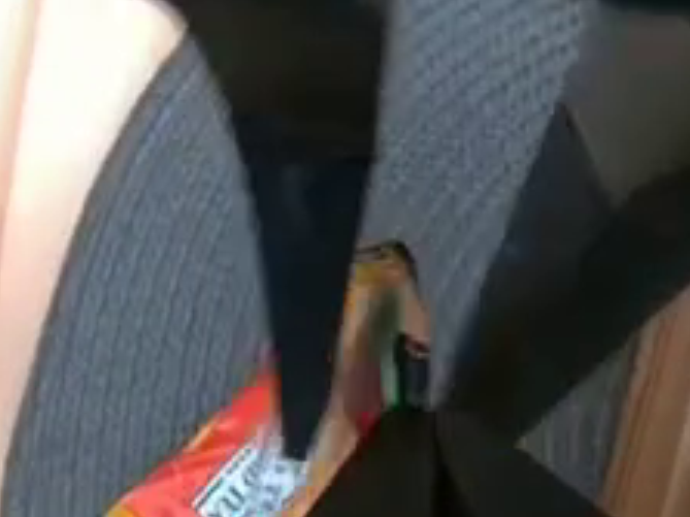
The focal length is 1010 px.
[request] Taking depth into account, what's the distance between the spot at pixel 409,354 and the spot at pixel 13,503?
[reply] 5.1 inches
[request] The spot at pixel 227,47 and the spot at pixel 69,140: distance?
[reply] 6.3 inches
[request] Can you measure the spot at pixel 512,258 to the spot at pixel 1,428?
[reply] 5.5 inches
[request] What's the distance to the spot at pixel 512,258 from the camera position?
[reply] 5.3 inches
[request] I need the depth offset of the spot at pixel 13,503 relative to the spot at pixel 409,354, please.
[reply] 3.7 inches
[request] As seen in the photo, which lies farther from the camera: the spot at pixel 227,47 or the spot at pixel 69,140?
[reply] the spot at pixel 69,140
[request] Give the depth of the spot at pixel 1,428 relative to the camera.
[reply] 8.8 inches
